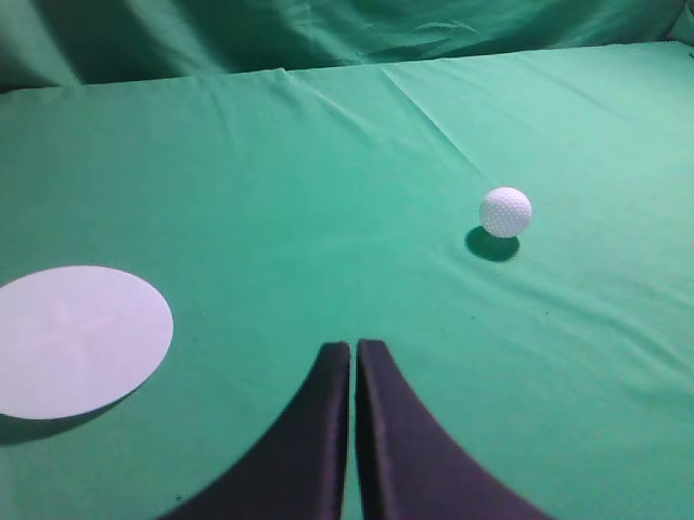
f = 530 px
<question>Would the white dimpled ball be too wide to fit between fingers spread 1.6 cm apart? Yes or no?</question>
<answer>yes</answer>
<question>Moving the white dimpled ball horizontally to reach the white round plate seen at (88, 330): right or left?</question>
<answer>left</answer>
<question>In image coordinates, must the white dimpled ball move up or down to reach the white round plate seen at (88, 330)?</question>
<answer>down</answer>
